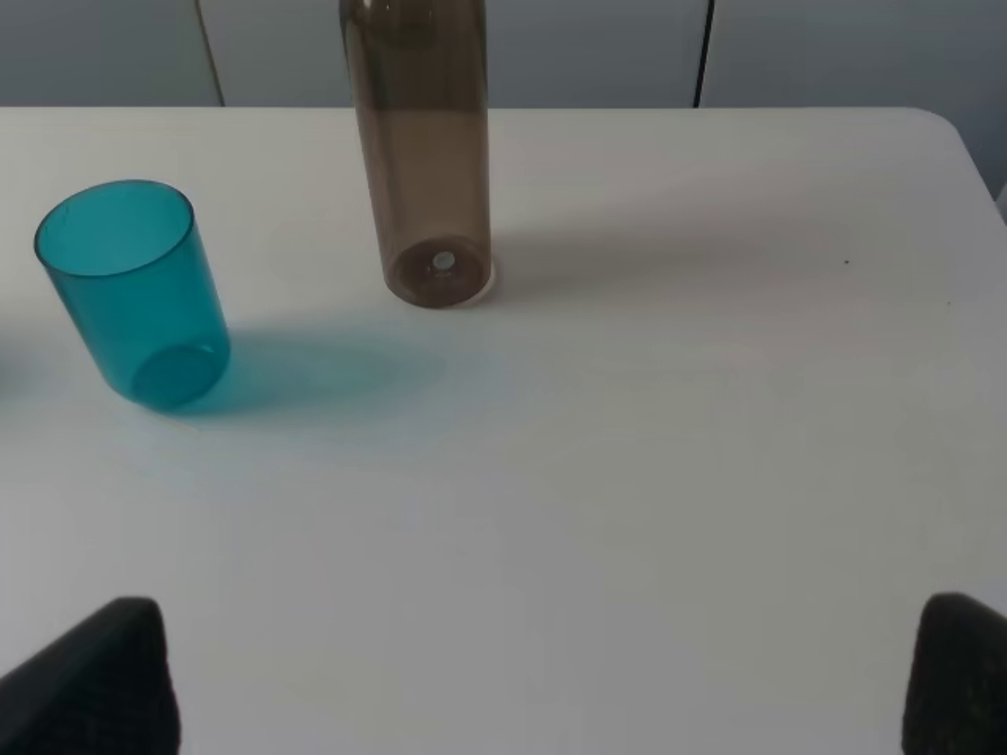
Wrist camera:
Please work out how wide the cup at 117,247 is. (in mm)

around 63 mm

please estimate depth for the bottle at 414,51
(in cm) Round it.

around 42 cm

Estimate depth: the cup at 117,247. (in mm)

around 475 mm

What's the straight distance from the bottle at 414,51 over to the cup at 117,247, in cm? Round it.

around 18 cm

